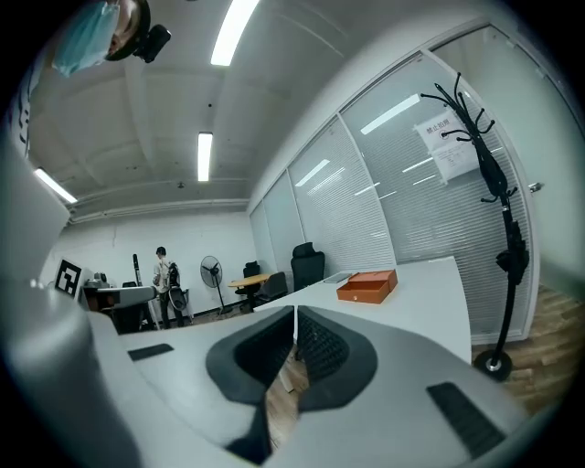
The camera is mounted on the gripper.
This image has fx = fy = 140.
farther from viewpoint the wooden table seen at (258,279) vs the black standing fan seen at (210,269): black standing fan
